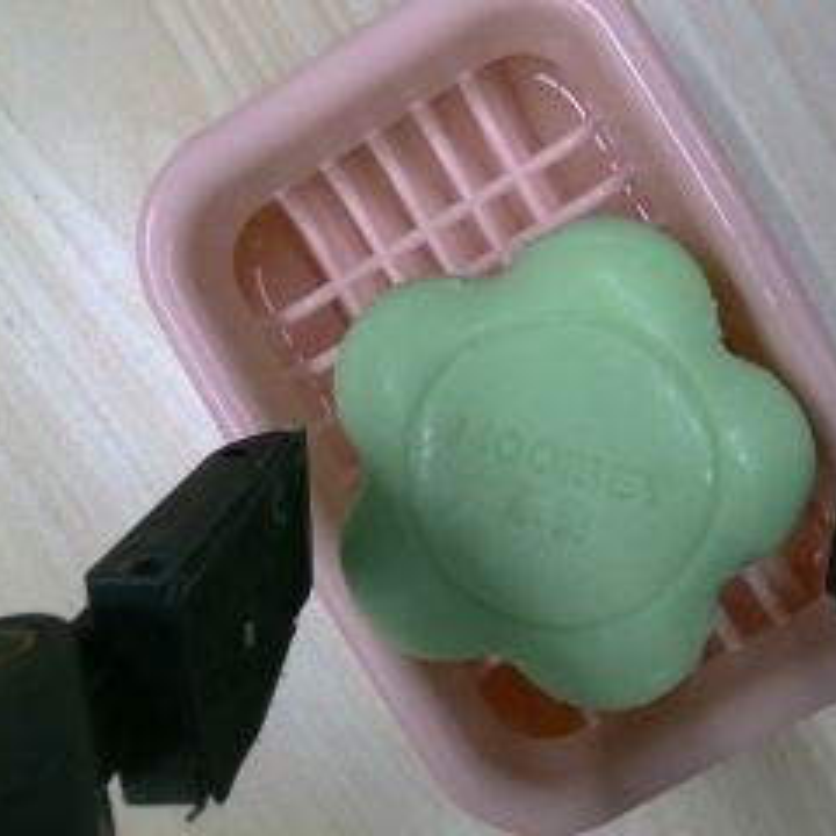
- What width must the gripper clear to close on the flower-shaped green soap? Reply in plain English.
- The estimated width of the flower-shaped green soap is 6.2 centimetres.
